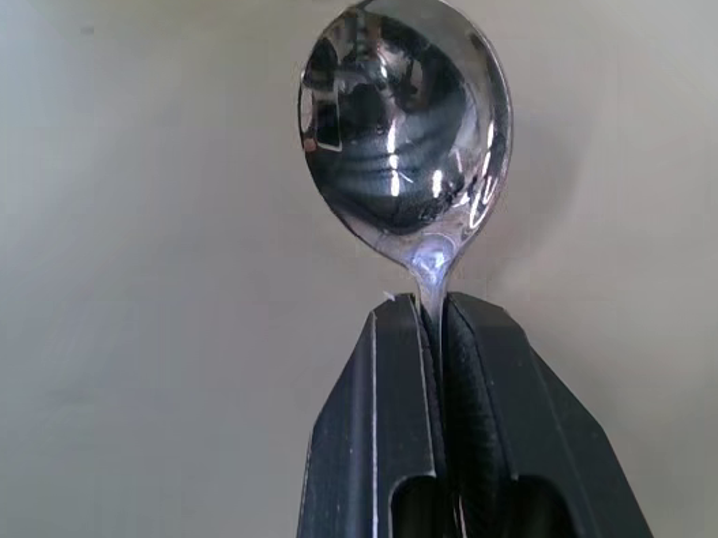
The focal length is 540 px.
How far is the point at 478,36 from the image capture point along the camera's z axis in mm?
102

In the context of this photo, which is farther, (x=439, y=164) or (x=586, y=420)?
(x=439, y=164)

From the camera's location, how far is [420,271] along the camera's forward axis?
9.9cm

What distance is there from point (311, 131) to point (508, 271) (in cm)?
5.1

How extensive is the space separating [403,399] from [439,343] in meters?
0.027

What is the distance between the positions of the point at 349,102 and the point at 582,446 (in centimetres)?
7.4

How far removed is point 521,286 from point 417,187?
3.2 centimetres

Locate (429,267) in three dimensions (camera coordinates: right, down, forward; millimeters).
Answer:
(13, 0, 99)

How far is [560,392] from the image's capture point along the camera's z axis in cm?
6.6

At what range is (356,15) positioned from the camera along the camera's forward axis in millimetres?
104

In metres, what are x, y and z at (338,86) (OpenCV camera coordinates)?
(-0.004, -0.036, 0.105)

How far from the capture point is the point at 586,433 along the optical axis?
0.062 m

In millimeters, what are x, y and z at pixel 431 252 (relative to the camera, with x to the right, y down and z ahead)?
(13, -3, 100)

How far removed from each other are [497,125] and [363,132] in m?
0.025

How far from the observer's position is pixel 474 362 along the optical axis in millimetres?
71

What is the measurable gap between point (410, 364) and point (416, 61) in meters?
0.060

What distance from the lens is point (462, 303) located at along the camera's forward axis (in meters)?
0.088

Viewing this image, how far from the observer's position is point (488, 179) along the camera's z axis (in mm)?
101

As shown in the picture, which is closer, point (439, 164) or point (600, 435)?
point (600, 435)

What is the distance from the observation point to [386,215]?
0.102m
